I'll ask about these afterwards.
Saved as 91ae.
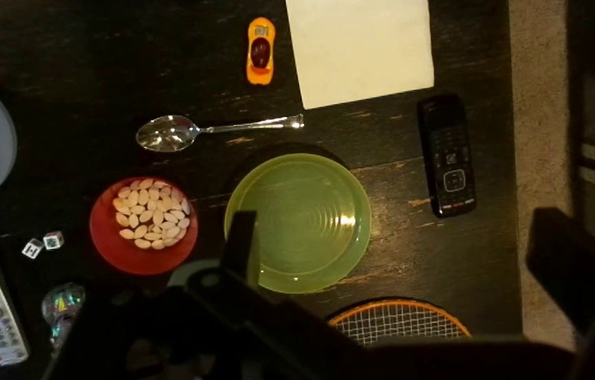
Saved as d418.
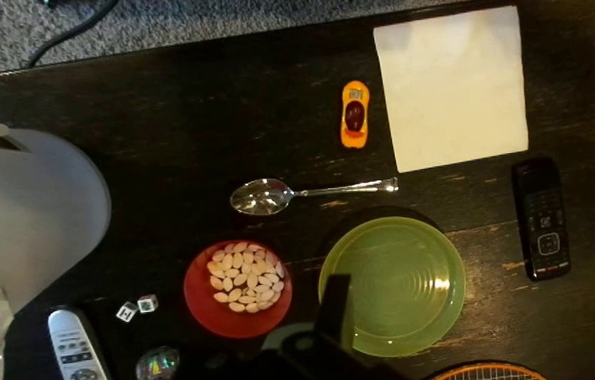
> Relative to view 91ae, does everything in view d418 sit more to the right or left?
right
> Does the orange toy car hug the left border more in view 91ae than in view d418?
yes
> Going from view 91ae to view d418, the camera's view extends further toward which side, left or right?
left
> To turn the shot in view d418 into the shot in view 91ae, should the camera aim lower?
yes
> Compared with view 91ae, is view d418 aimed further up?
yes
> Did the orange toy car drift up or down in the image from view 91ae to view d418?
down
